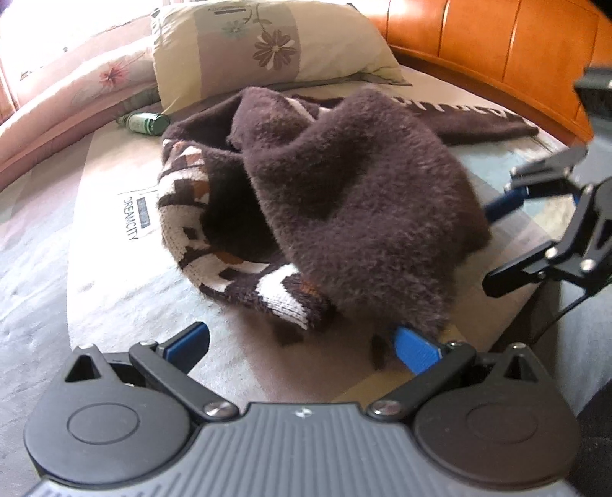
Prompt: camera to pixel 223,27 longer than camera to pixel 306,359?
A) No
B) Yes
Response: B)

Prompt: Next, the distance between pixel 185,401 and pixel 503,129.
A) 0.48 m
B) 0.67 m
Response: B)

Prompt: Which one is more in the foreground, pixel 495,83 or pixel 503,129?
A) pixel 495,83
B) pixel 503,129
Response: B)

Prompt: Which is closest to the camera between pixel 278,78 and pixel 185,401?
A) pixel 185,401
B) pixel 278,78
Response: A)

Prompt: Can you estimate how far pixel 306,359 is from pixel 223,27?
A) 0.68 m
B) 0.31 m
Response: A)

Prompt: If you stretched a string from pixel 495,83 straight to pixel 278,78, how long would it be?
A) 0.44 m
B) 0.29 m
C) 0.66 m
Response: C)

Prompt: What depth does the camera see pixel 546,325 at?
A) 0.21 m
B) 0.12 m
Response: A)

